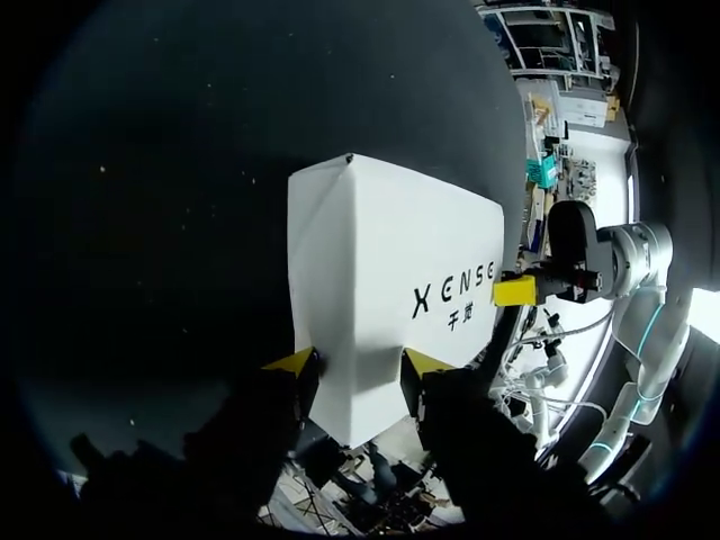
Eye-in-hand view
closer one? the box seen at x=383, y=281 / pixel x=521, y=195
=> the box seen at x=383, y=281
camera to pixel x=281, y=119 distance pls
=> 8.8 centimetres
So how much further back is pixel x=311, y=147 than pixel x=347, y=177, then?
=> 2.3 centimetres
What depth would a depth sensor at the camera report for pixel x=426, y=114?
=> 15.6 centimetres
What's the range from the camera to pixel x=344, y=372?
=> 9.4 centimetres
Does pixel x=342, y=396 sit beyond the 24 centimetres mark from the camera? Return a boolean.
=> false
